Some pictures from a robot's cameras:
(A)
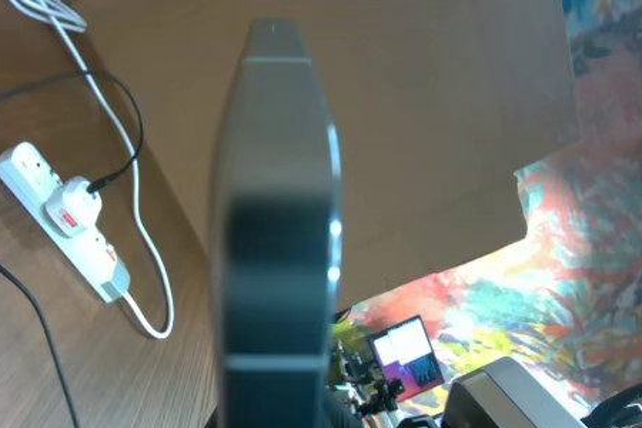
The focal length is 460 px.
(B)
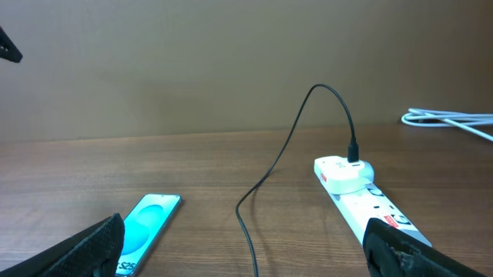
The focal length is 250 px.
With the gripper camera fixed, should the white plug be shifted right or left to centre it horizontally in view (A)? right
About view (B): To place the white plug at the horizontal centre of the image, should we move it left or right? left
